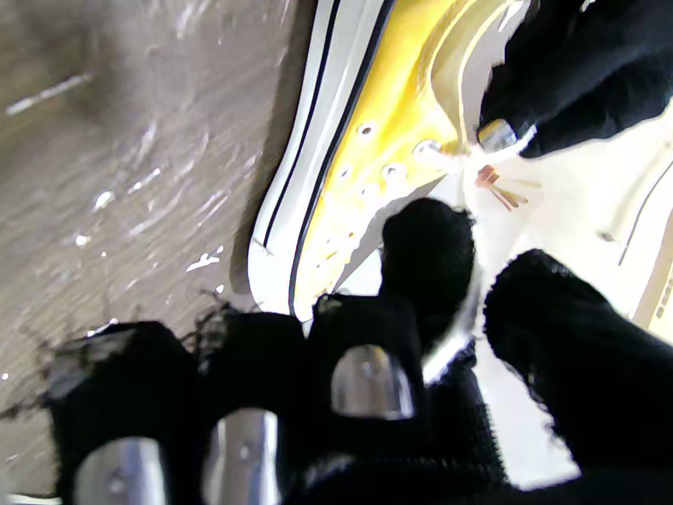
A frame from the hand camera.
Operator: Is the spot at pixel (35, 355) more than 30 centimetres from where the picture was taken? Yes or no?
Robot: no
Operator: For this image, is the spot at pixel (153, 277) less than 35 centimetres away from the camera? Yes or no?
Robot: yes
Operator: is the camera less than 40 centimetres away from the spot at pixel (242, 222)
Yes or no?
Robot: yes
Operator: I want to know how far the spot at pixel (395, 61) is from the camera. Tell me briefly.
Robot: About 15.0 centimetres.
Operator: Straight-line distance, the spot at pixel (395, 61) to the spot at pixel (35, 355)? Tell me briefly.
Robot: Best guess: 17.6 centimetres.
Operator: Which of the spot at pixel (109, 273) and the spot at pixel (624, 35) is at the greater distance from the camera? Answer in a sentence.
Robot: The spot at pixel (624, 35) is further away.
